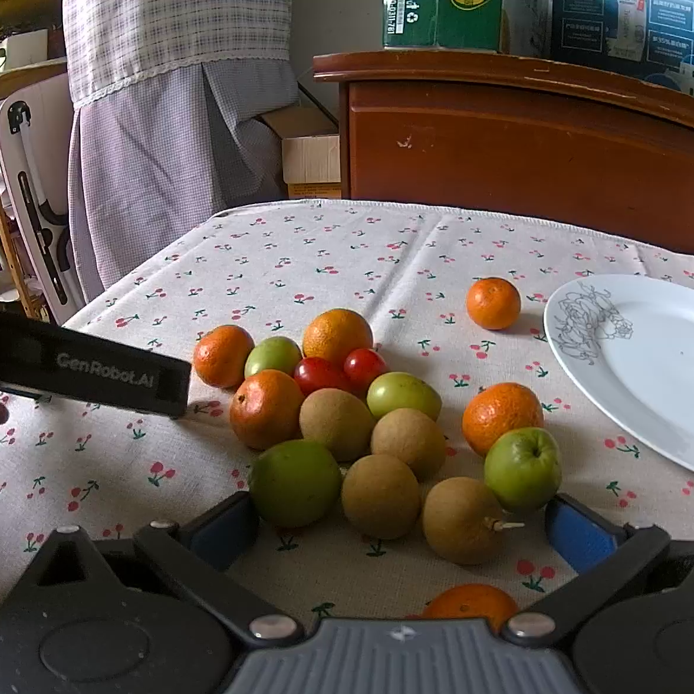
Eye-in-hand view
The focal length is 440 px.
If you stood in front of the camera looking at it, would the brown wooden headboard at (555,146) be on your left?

yes

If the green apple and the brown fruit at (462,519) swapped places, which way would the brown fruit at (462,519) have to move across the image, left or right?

left

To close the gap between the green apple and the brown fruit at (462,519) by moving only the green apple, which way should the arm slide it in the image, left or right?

right

